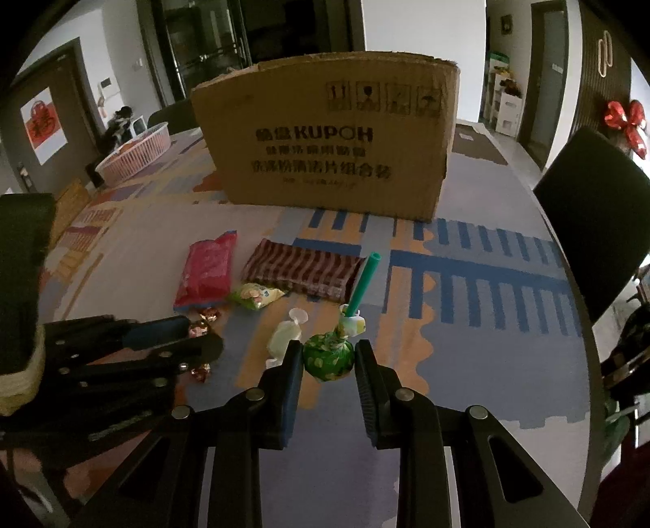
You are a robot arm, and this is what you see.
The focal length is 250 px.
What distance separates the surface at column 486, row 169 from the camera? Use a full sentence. The depth at the surface at column 486, row 169 is 29.6cm.
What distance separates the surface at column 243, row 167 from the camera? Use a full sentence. The depth at the surface at column 243, row 167 is 22.8cm.
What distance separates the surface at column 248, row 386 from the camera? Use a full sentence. The depth at the surface at column 248, row 386 is 15.1cm.
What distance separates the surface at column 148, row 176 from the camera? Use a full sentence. The depth at the surface at column 148, row 176 is 42.5cm.
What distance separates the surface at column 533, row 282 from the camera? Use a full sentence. The depth at the surface at column 533, row 282 is 17.3cm.
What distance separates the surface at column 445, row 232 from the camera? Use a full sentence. The depth at the surface at column 445, row 232 is 21.8cm.
